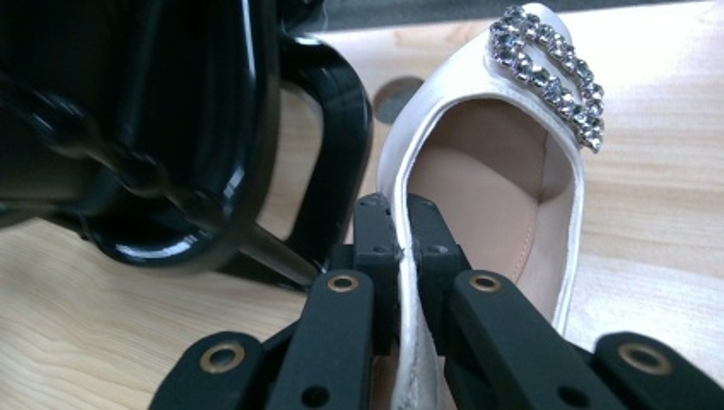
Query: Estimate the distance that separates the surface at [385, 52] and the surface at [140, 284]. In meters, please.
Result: 0.292 m
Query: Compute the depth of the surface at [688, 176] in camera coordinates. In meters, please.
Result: 0.204 m
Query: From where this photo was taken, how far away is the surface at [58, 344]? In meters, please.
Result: 0.312 m
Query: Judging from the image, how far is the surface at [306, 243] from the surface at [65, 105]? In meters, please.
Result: 0.168 m
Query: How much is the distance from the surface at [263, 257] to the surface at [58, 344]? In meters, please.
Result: 0.254 m
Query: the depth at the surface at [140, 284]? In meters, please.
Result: 0.310 m
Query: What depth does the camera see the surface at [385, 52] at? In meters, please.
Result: 0.333 m
